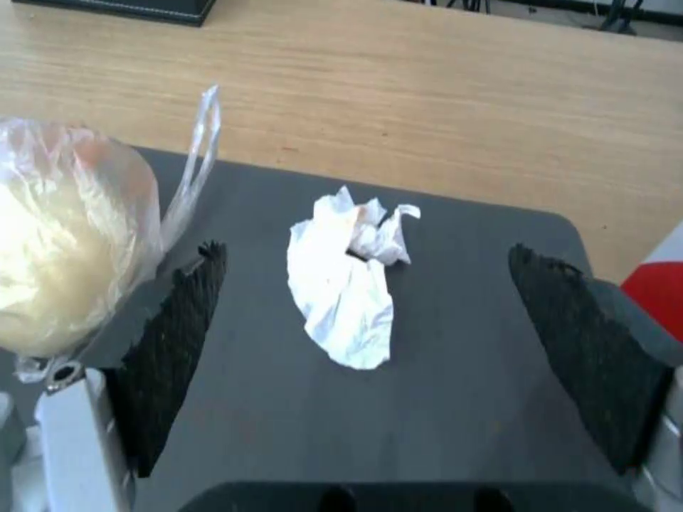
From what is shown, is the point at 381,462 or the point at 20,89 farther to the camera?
the point at 20,89

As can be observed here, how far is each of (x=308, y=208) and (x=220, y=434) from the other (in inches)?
4.83

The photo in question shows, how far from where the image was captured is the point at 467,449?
0.175 metres

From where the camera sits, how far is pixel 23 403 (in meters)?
0.164

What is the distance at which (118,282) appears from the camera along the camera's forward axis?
0.175m

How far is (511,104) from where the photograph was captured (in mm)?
342

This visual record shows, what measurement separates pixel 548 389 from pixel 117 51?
1.373ft

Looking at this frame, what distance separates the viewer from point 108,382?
0.069 m

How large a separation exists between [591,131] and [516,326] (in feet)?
0.709

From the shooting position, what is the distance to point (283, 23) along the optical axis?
0.386 m

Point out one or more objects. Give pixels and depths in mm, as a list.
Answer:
- tissue [344, 284]: 181 mm
- mat [456, 399]: 187 mm

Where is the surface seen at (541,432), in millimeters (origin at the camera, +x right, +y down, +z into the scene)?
(106, 71, 183)

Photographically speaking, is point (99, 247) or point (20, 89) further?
point (20, 89)

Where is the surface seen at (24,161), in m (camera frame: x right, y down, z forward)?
(-0.148, -0.033, 0.160)

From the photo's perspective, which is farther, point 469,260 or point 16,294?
point 469,260

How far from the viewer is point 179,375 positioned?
0.295 ft

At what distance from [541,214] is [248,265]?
21.8cm

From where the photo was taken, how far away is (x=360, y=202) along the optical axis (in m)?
0.250
